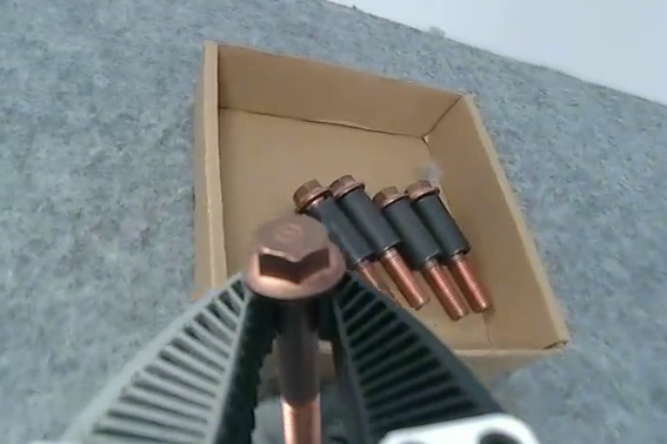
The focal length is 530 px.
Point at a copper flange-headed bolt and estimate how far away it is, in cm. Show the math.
Position in the image: (422, 251)
Endpoints: (382, 190), (463, 315)
Size in pixels = sqrt((463 - 382)**2 + (315 - 190)**2) = 149 px
Actual size ~ 7.5 cm
Depth = focal length * actual size / size in pixels = 530 * 7.5 / 149 = 26.7 cm
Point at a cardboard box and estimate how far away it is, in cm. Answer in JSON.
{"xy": [284, 120], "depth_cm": 30.8}
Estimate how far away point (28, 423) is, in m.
0.17
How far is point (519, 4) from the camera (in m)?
0.43
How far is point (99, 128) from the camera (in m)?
0.26
